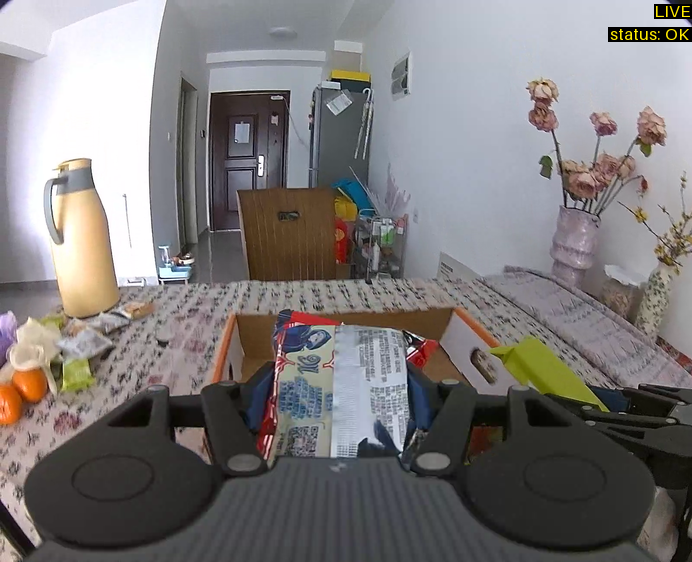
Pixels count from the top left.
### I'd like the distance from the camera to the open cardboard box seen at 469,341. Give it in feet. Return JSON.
{"answer_ft": 1.4}

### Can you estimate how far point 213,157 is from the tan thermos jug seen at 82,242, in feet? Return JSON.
{"answer_ft": 14.3}

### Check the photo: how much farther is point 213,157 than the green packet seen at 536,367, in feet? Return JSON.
{"answer_ft": 13.0}

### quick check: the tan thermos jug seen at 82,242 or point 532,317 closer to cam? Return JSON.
{"answer": "tan thermos jug seen at 82,242"}

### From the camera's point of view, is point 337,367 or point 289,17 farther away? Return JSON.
{"answer": "point 289,17"}

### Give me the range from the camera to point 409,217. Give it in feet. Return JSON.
{"answer_ft": 6.9}

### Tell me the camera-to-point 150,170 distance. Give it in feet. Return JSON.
{"answer_ft": 7.4}

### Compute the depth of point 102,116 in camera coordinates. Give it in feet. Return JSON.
{"answer_ft": 6.2}

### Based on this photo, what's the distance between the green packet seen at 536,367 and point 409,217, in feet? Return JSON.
{"answer_ft": 6.6}

